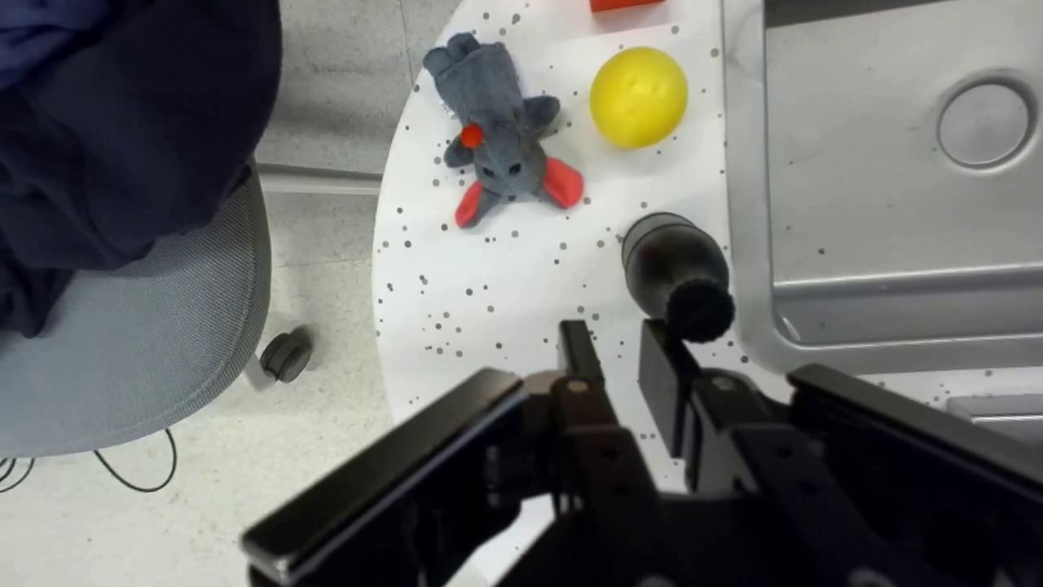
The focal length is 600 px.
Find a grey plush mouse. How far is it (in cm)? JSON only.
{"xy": [505, 119], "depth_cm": 22.2}
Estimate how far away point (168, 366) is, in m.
0.44
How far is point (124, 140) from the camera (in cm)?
32.6
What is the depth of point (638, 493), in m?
0.09
